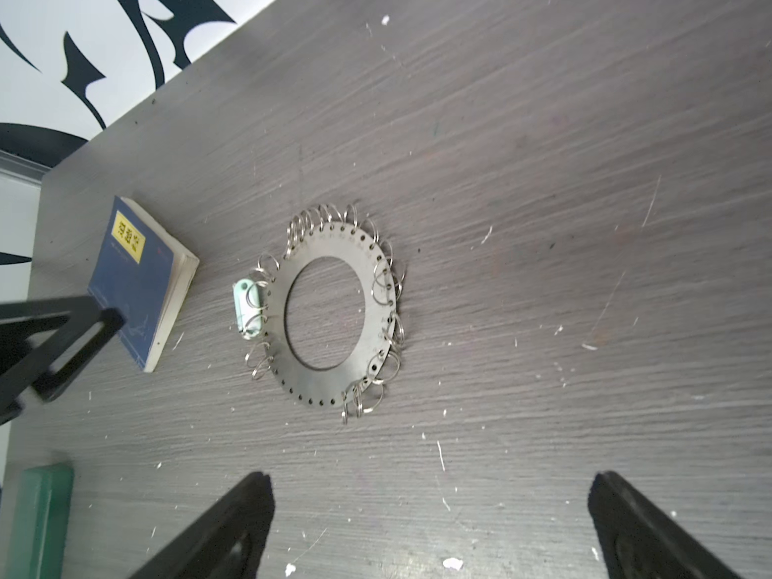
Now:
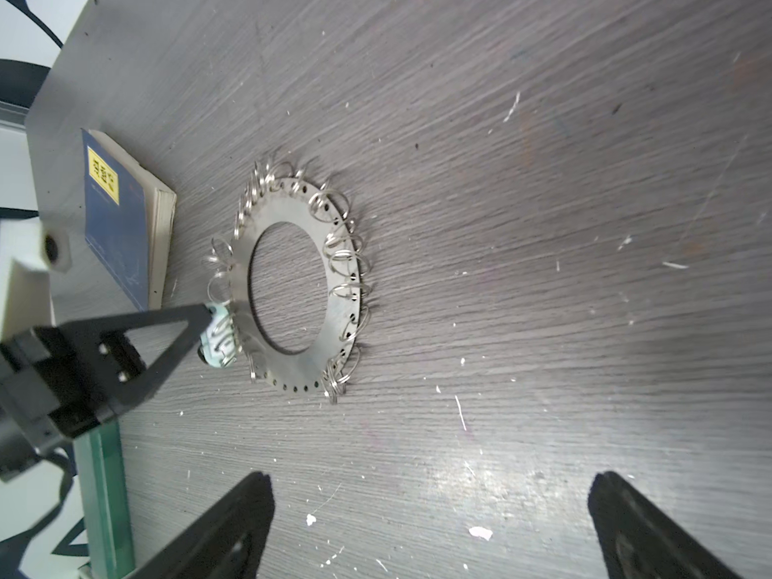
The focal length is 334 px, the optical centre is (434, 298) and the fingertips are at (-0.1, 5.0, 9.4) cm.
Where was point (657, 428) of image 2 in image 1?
[584, 462]
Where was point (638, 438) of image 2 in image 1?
[572, 472]
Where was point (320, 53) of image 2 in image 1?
[350, 177]
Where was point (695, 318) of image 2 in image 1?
[603, 383]
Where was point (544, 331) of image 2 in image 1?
[506, 389]
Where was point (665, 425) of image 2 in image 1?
[588, 460]
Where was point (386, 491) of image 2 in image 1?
[370, 532]
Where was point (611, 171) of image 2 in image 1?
[549, 283]
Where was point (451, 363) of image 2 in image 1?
[436, 413]
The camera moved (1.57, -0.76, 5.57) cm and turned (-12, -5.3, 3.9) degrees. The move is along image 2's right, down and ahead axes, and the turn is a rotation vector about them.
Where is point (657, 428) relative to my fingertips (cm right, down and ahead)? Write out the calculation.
Match in image 1: (584, 462)
Lens distortion: small, but non-square pixels can throw off triangulation
Depth: about 12.6 cm
Right of the camera: about 8.5 cm
Down from the camera: about 4.6 cm
Offset = (right, down, depth) - fingertips = (8.5, 4.6, 12.6) - (-0.1, 5.0, 9.4) = (8.6, -0.4, 3.2) cm
Would closing now pinch that exact spot? no
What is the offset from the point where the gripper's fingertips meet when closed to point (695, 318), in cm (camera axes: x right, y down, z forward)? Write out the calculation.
Match in image 1: (603, 383)
Lens distortion: small
Corrected for the turn = (603, 383) rotated by (12, 5.3, -3.9) degrees = (642, 301)
Parallax in x = 642 - 695 = -53 px
Pixels from centre = 642 - 434 = 208 px
Depth = (focal length * move right - pixels from centre * move ahead) / parallax = (334 * 1.57 - 208 * 5.57) / (-53) = (524.38 - 1158.56) / (-53) = -634.18 / (-53) = 12.0 cm
Right of the camera = (x - centre x) * depth / focal length = (695 - 434) * 12.0 / 334 = 9.4 cm
Down from the camera = (y - centre y) * depth / focal length = (318 - 298) * 12.0 / 334 = 0.7 cm
Offset = (right, down, depth) - fingertips = (9.4, 0.7, 12.0) - (-0.1, 5.0, 9.4) = (9.5, -4.3, 2.6) cm
Would closing now pinch that exact spot? no
